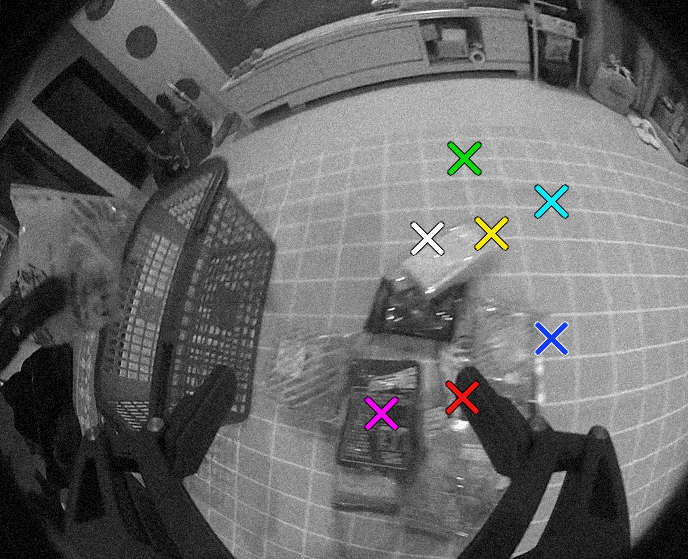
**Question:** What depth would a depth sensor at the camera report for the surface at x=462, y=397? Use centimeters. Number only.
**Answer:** 9.7

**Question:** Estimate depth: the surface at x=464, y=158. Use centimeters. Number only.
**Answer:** 25.5

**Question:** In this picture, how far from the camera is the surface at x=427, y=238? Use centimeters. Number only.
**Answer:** 24.1

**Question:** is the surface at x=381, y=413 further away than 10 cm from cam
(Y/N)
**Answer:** Y.

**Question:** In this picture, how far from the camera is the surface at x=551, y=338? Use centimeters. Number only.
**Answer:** 16.8

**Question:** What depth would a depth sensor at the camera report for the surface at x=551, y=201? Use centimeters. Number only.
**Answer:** 20.1

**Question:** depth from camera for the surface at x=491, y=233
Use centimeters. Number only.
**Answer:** 21.8

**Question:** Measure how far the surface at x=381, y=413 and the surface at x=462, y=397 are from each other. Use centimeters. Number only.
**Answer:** 9.8

